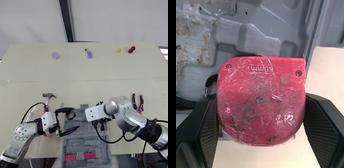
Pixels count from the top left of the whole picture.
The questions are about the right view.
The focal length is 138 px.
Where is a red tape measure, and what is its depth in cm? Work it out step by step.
Pixel: (261, 103)
Opposite edges: (260, 56), (260, 145)
Size in the image = 145 - 56 = 89 px
Real size: about 5.6 cm
Distance = focal length * real size / size in the image = 138 * 5.6 / 89 = 8.7 cm
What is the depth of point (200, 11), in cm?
9.4
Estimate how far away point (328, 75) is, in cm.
13.9
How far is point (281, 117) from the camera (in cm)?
8.4
